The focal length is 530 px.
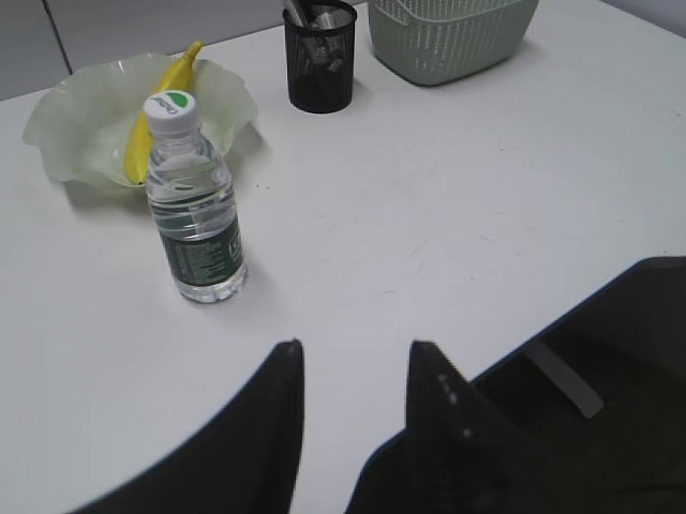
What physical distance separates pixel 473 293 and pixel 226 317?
205mm

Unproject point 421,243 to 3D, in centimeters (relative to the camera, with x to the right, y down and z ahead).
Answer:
(7.2, 0.7, 48.4)

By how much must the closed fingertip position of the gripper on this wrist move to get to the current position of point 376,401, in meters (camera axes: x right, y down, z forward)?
(0.022, 0.086, 0.258)

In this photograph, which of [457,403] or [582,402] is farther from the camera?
[582,402]

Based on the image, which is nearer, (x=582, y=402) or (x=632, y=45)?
(x=632, y=45)

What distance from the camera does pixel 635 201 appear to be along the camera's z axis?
1.742 ft

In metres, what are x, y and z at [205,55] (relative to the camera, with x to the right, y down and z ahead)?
(-0.182, -0.239, 0.700)

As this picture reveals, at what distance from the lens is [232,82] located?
0.568 meters

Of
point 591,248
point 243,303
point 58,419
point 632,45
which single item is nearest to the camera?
point 58,419

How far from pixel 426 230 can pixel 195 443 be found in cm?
43.0

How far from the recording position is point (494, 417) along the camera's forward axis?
8.6 centimetres

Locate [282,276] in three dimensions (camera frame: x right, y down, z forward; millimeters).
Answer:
(-52, 35, 452)

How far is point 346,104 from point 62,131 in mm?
304

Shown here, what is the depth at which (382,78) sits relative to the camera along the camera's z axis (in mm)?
675

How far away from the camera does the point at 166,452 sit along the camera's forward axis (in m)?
0.349

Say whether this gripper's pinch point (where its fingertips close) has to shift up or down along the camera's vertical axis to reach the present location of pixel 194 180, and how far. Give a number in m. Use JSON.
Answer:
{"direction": "up", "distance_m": 0.068}

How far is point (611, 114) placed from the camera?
636mm

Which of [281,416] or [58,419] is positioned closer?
[281,416]

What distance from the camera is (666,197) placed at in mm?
536

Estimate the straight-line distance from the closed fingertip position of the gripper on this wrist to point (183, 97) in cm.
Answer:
25.6

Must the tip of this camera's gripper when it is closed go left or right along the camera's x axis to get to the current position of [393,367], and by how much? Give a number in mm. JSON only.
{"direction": "right", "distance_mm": 36}

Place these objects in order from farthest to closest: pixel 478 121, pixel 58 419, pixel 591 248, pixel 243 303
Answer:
pixel 478 121
pixel 591 248
pixel 243 303
pixel 58 419

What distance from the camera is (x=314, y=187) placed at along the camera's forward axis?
1.742 feet

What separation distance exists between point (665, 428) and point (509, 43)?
92.2 centimetres

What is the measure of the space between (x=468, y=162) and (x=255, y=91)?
27.3 centimetres

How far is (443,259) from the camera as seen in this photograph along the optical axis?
1.546 ft

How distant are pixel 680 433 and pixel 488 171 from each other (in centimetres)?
92.5
